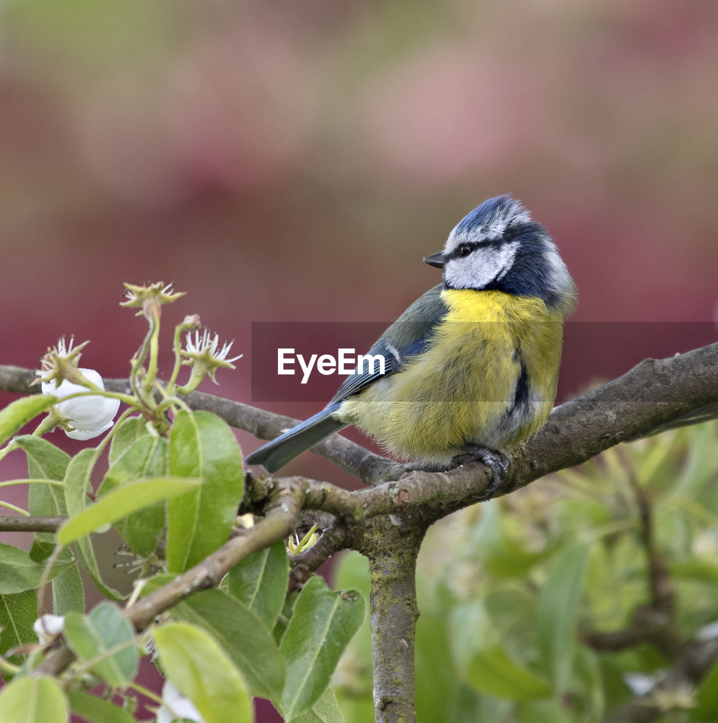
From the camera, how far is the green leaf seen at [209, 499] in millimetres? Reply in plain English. The picture puts the green leaf seen at [209, 499] at a depth of 342 mm.
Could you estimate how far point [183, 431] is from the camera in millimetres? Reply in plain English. In camera coordinates, point [183, 431] has a depth of 346 mm.
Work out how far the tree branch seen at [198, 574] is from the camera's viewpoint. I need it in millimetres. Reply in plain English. The estimated depth of the tree branch seen at [198, 574] from the camera is 330 mm.
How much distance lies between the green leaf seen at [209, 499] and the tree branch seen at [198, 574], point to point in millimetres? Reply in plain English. A straight line from the green leaf seen at [209, 499] to the tree branch seen at [198, 574] would be 21 mm long.
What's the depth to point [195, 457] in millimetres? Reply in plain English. The estimated depth of point [195, 457] from the camera is 344 mm.
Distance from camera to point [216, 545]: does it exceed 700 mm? no
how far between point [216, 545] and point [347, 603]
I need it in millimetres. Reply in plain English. The straight-line distance between point [216, 545] and point [347, 603] is 48 mm.
